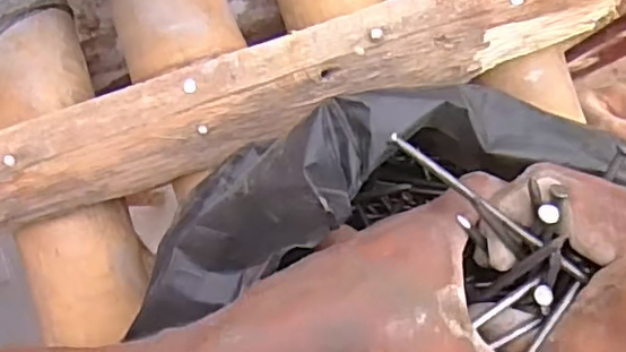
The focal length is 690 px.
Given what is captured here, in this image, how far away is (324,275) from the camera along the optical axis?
248mm

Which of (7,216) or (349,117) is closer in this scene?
(349,117)

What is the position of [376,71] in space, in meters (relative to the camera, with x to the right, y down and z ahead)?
(0.035, -0.058, 0.383)

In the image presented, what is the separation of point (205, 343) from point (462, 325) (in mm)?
95

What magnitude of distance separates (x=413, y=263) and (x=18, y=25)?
29.6 cm

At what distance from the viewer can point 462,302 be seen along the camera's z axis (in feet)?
0.875

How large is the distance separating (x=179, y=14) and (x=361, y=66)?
0.387ft

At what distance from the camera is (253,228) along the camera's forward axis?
12.06 inches

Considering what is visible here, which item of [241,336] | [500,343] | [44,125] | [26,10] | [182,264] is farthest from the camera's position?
[26,10]

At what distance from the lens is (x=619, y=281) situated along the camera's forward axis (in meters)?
0.252

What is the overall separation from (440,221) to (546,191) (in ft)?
0.138

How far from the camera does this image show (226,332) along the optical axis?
0.227m

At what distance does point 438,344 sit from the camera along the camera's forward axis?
0.245 m

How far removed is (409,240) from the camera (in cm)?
26.9

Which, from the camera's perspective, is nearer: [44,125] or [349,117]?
[349,117]

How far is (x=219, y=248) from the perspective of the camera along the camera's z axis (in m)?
0.313

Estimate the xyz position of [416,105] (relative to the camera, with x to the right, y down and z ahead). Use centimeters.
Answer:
(4.4, -3.0, 29.8)

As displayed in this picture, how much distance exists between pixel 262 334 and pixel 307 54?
0.190 m

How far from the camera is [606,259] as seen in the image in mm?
254

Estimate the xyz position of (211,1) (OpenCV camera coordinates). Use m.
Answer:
(-0.062, -0.107, 0.421)

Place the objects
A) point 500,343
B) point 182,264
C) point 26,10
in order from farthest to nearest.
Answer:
point 26,10
point 182,264
point 500,343

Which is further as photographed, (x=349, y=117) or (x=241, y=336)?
(x=349, y=117)

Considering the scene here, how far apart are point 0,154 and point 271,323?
0.216m
